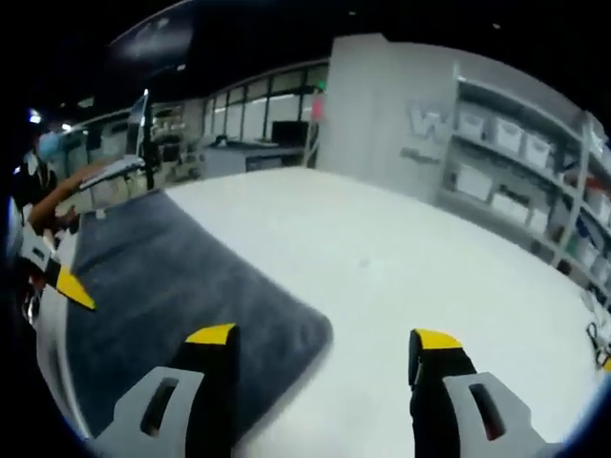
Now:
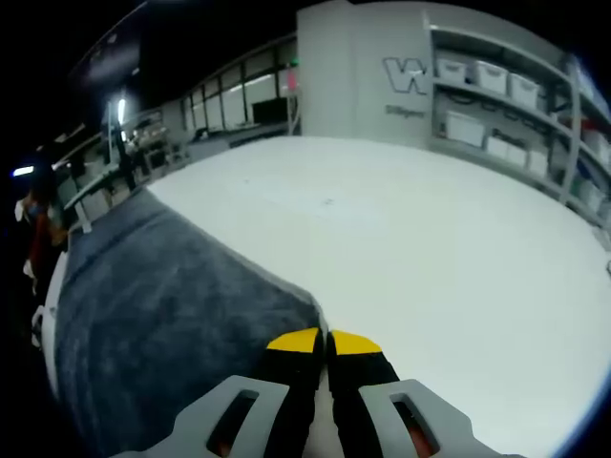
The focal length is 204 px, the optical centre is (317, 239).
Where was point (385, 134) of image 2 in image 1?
[396, 176]
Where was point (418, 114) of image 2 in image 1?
[432, 162]
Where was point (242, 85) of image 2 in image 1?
[267, 99]
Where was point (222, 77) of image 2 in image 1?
[249, 87]
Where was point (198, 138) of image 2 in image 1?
[216, 145]
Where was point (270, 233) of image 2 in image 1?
[313, 290]
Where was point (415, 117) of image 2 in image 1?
[428, 165]
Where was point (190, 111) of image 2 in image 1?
[211, 113]
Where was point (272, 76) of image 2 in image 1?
[297, 98]
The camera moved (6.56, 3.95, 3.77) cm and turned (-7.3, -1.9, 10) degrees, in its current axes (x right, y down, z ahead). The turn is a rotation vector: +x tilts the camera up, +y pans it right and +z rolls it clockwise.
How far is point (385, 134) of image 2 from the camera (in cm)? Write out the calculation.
Same point in image 1: (396, 176)
Lens distortion: too large to triangulate
Estimated depth ≈ 211.9 cm
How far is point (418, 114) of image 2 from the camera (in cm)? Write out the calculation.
Same point in image 1: (432, 162)
Lens distortion: too large to triangulate
Estimated depth ≈ 176.9 cm
